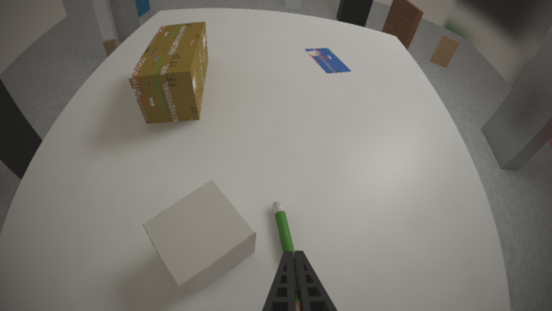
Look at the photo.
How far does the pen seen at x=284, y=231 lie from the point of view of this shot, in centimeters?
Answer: The camera is 19.4 centimeters from the pen seen at x=284, y=231.
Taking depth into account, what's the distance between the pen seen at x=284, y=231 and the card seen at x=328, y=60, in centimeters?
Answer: The distance is about 32.2 centimeters.
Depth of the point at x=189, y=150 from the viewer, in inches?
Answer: 9.7 inches or so.
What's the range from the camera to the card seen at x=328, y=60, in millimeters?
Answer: It's roughly 391 millimeters from the lens.
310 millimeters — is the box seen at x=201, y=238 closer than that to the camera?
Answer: yes
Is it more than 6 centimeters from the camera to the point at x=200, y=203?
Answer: yes
